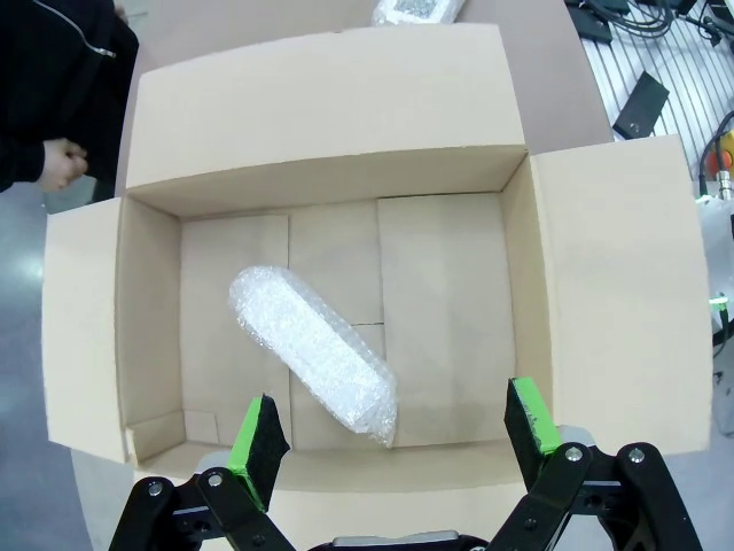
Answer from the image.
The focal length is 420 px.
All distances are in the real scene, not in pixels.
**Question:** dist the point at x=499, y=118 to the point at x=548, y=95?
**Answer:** 17.1cm

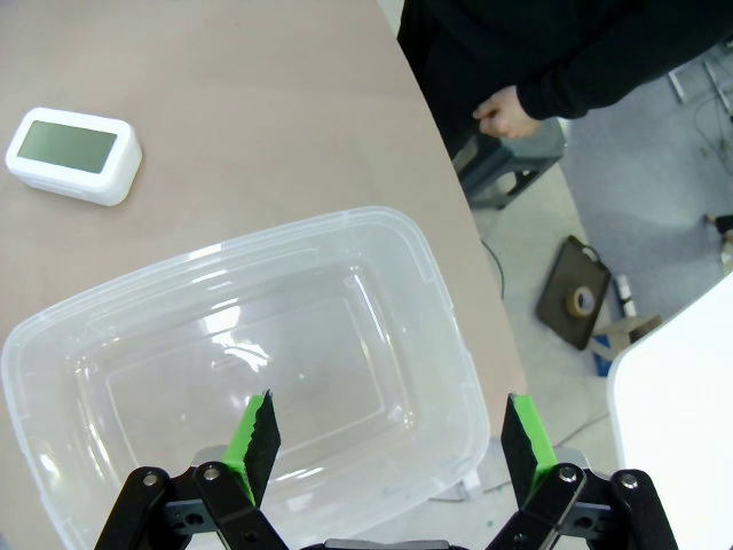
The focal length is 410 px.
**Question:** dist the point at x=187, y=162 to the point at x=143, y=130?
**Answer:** 6.3cm

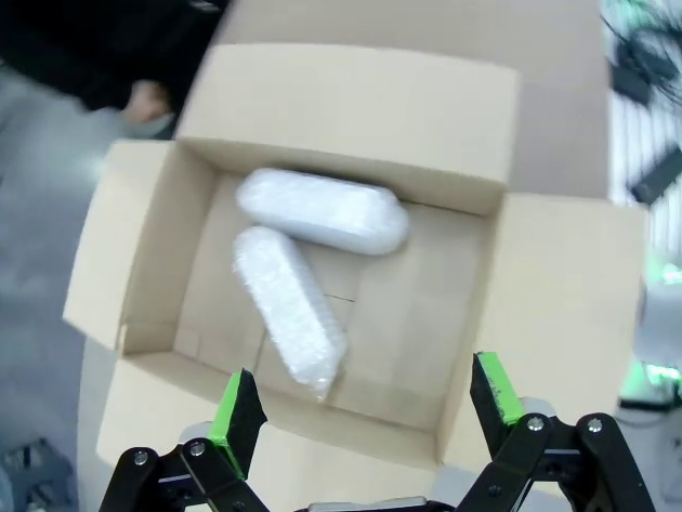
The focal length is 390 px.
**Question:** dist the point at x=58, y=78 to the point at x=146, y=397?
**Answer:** 54.4cm

